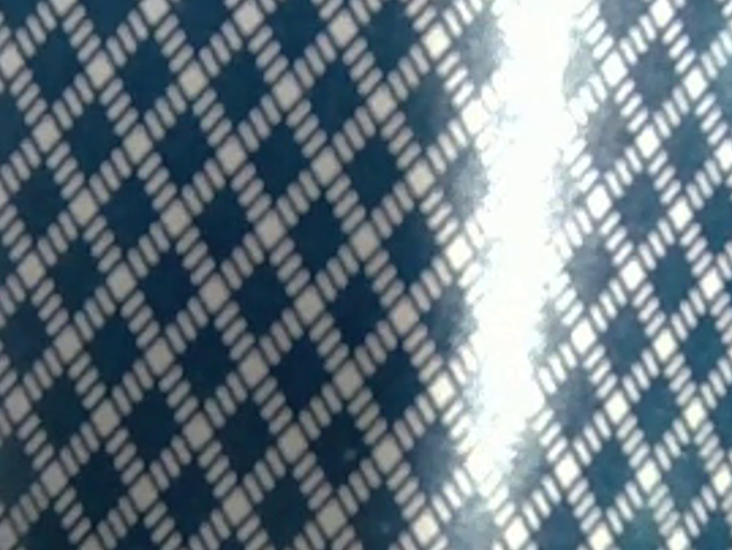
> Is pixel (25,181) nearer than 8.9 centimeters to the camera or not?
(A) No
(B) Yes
B
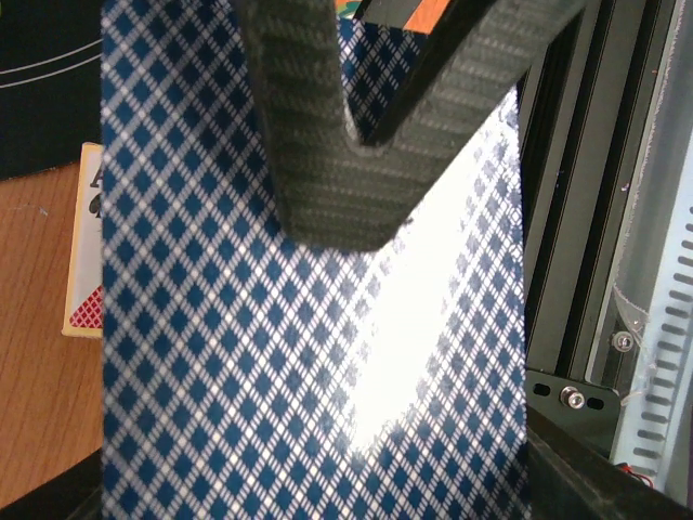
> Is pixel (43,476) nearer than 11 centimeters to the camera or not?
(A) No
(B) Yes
A
